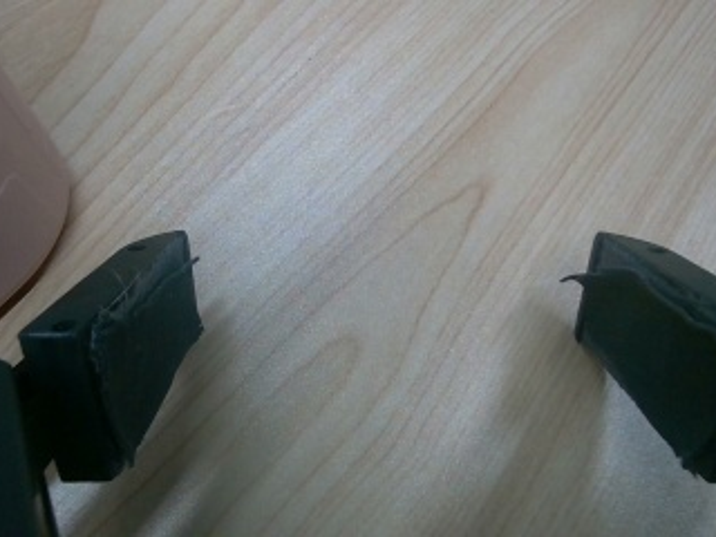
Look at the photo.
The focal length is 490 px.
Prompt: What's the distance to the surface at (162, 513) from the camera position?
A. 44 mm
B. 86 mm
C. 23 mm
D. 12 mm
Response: B

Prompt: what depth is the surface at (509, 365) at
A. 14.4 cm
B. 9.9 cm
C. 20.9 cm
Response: B

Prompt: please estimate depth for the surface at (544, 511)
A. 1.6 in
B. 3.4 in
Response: B

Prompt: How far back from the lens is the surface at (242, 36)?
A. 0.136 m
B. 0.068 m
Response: A

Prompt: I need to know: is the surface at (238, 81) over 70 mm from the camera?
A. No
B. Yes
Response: B

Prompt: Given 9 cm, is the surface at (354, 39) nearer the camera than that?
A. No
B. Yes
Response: A

